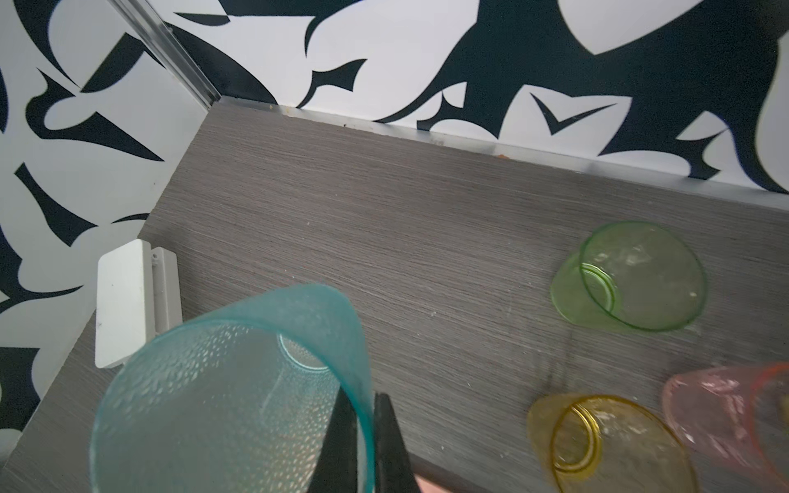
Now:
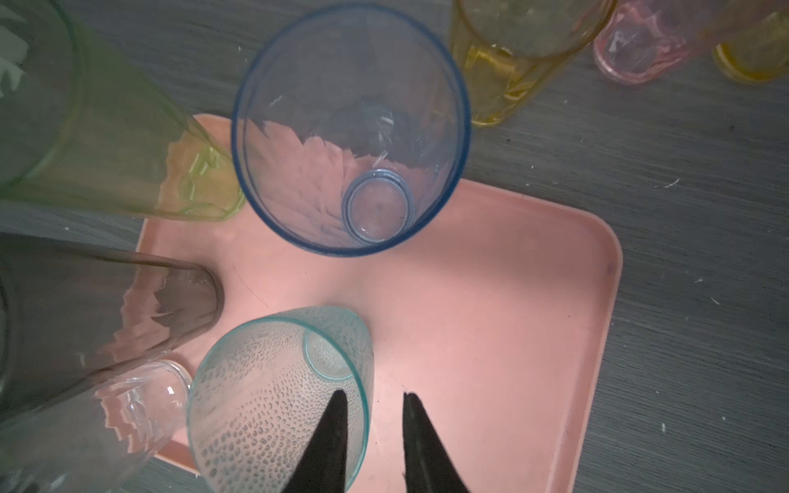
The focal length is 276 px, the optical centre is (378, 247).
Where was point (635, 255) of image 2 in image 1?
out of view
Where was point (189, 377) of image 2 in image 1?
out of view
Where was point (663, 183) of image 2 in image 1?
out of view
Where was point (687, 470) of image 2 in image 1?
out of view
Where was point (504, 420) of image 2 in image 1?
out of view
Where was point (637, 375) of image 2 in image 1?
out of view
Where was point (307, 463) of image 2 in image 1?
on the gripper
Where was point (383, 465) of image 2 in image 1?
out of view
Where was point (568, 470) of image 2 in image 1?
out of view
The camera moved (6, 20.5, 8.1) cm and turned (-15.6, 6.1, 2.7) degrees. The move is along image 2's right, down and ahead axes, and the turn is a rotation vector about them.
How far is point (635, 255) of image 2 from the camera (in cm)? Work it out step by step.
Same point in image 1: out of view, so can't triangulate
Estimated depth ≈ 21.6 cm
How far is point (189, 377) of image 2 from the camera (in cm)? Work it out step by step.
Same point in image 1: out of view, so can't triangulate
Estimated depth ≈ 23.7 cm
